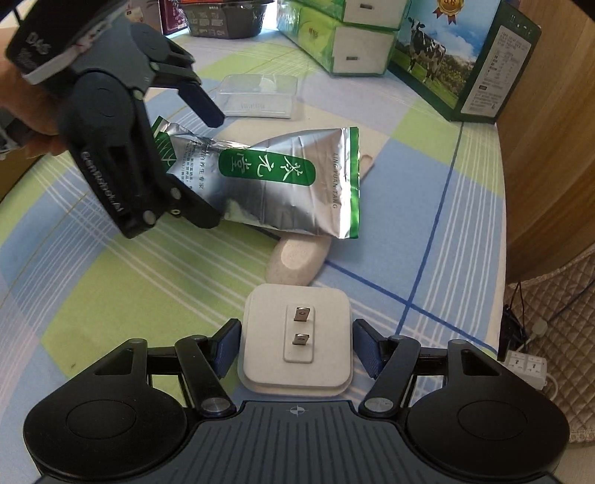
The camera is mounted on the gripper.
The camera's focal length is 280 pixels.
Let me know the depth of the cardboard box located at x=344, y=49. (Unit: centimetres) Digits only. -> 29.2
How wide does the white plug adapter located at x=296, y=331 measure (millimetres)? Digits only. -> 52
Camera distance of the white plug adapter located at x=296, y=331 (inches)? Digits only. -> 4.9
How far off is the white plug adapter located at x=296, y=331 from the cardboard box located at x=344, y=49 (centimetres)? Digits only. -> 35.9
